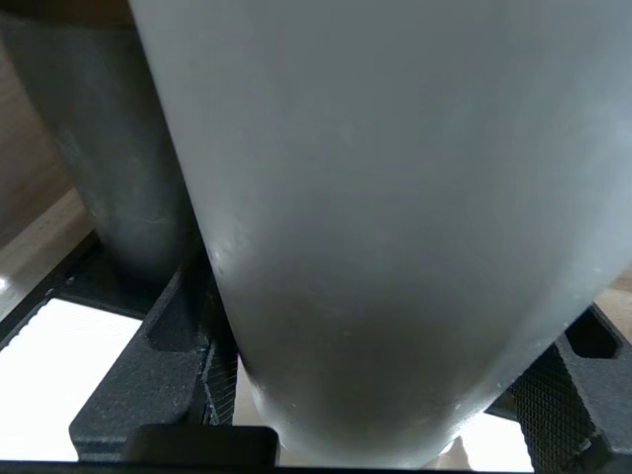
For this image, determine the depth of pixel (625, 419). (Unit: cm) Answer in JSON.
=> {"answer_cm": 6.8}
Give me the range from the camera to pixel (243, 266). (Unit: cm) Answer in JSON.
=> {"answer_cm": 6.5}
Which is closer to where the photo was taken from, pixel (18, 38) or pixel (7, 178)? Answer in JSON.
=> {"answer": "pixel (18, 38)"}
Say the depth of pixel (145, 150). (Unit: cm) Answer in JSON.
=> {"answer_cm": 14.9}
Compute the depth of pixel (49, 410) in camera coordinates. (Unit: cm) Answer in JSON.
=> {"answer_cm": 15.4}
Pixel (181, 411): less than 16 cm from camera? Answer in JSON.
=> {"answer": true}
